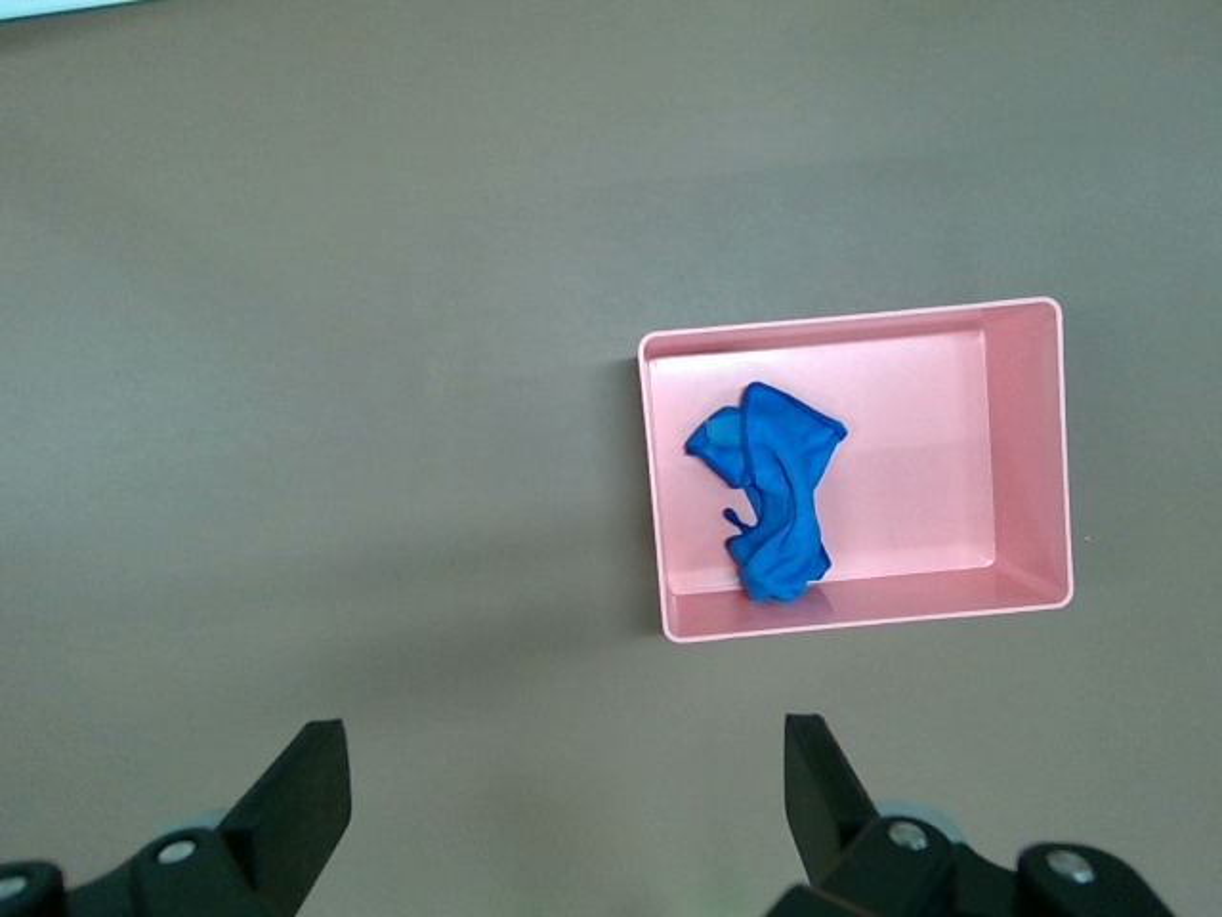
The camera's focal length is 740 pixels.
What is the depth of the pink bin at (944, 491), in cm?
59.6
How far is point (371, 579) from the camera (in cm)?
67.8
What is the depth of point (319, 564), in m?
0.677
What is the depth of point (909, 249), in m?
0.645
